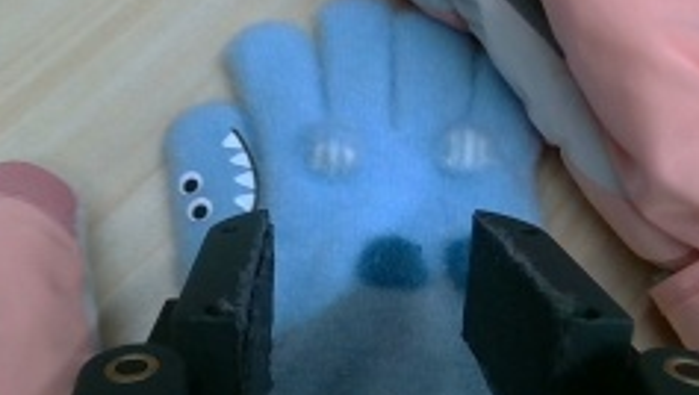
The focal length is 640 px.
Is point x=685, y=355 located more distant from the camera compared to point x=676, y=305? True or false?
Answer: False
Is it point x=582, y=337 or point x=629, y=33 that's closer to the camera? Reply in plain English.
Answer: Of point x=582, y=337 and point x=629, y=33, the one in front from the camera's view is point x=582, y=337.
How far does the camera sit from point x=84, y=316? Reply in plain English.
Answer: Measured from the camera, point x=84, y=316 is 108 millimetres away.
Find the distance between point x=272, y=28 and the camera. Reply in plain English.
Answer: From where the picture was taken, point x=272, y=28 is about 155 millimetres away.
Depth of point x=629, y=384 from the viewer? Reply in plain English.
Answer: The distance between the lens and point x=629, y=384 is 68 millimetres.
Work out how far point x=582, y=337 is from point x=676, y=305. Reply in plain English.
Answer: The distance separating point x=582, y=337 and point x=676, y=305 is roughly 57 millimetres.
